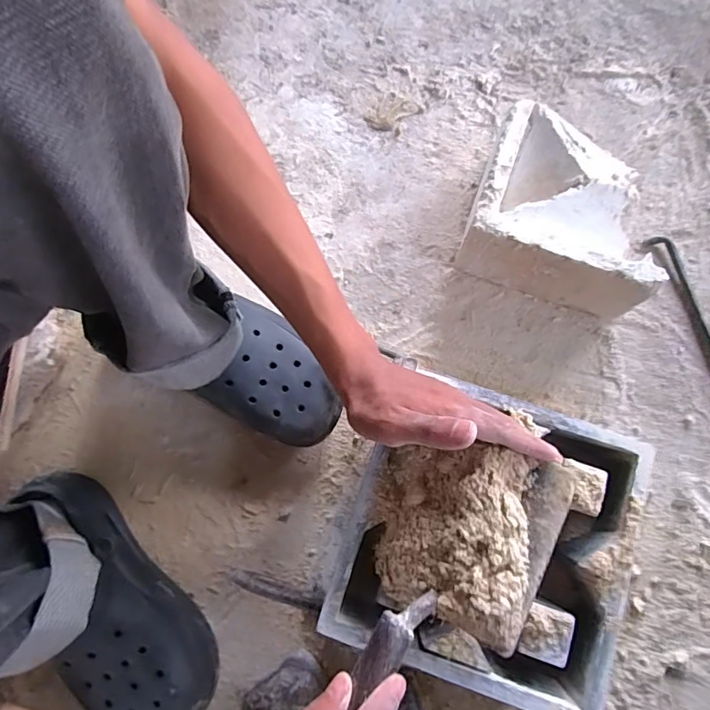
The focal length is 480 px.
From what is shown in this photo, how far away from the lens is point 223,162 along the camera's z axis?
1.032ft

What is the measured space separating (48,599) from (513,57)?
0.79 m

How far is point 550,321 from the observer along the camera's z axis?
560 millimetres

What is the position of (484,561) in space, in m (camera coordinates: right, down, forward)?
(0.090, 0.143, 0.331)

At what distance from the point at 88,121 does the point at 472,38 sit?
67.2cm

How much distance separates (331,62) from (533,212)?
372 millimetres

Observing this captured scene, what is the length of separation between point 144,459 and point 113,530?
7.8cm

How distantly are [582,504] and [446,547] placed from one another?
0.12 meters

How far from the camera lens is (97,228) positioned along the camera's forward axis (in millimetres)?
178

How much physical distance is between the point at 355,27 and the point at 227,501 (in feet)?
2.11

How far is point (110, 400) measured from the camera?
0.56 metres

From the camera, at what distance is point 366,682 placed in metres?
0.29

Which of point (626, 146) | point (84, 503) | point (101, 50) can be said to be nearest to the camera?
point (101, 50)

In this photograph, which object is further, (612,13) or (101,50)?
(612,13)

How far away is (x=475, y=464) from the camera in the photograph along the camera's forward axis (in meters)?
0.35

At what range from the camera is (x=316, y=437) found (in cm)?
50.5

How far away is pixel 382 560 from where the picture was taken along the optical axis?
0.39 metres

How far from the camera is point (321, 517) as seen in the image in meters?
0.53

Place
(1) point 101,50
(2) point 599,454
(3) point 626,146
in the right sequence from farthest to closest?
1. (3) point 626,146
2. (2) point 599,454
3. (1) point 101,50

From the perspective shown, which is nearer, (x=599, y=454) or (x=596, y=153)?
(x=599, y=454)

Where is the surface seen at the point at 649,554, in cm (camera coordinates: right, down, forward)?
(31.4, 21.3, 50.2)

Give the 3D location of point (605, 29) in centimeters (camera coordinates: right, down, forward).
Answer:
(35.1, -45.5, 65.2)

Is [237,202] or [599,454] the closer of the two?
[237,202]
